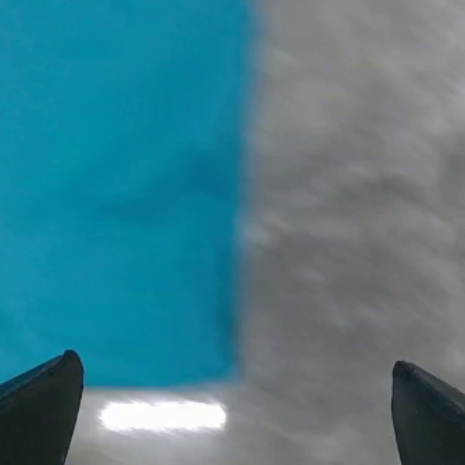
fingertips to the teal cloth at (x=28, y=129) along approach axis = 16 cm
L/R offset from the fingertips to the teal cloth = Left by 11 cm
